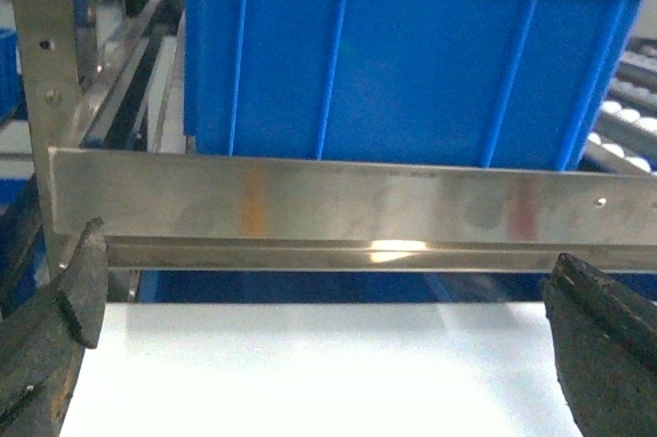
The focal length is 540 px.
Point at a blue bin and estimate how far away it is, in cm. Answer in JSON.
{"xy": [335, 45], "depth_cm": 37.2}
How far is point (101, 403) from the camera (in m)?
0.411
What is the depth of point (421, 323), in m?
0.517
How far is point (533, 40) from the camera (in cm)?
38.9
